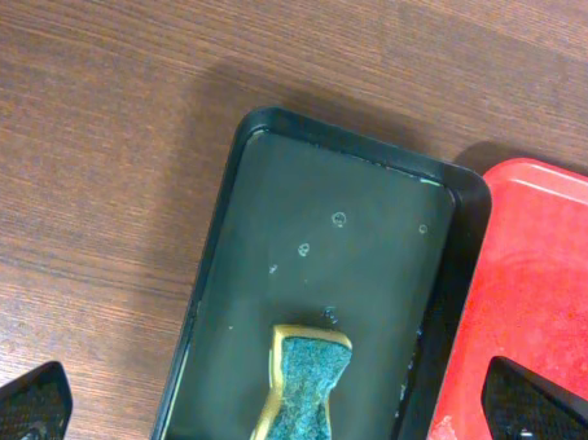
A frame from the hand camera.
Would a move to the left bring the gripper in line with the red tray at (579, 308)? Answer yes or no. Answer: No
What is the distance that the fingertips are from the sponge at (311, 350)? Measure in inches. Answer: ~8.1 inches
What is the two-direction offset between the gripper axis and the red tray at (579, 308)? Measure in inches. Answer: 10.0 inches to the right, 5.5 inches down
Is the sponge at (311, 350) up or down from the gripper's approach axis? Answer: Down
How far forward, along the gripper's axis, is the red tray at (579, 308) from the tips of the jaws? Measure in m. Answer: ~0.220 meters
